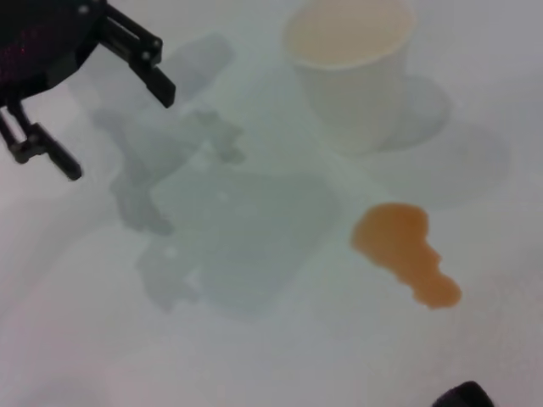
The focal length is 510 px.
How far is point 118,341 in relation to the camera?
0.313 m

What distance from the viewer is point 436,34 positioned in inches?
16.17

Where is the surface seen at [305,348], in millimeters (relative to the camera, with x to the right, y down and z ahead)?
(16, 80, 284)

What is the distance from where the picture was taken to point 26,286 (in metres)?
0.353

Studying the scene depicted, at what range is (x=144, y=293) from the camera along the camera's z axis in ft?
1.078

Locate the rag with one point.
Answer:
[462, 397]

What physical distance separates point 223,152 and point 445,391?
8.75 inches

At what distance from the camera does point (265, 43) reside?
452 mm

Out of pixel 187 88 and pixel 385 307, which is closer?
pixel 385 307

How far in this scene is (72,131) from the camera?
439mm

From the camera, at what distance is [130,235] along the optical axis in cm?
35.9

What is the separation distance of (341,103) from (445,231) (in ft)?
0.325

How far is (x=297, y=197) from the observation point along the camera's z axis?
346mm

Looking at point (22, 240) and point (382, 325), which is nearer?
point (382, 325)

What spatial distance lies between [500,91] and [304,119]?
0.454ft

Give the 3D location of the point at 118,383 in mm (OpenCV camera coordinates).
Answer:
(-91, 103, 297)

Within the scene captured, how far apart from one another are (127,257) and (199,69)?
0.617 feet

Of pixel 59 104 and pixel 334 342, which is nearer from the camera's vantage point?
pixel 334 342
